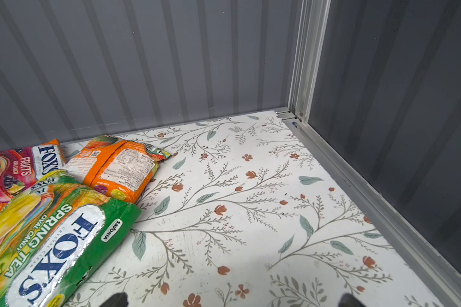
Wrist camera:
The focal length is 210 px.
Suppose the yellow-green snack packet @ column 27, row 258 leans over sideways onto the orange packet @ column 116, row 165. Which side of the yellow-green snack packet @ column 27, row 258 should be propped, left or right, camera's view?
right

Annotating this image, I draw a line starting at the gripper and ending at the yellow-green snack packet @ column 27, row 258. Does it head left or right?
left

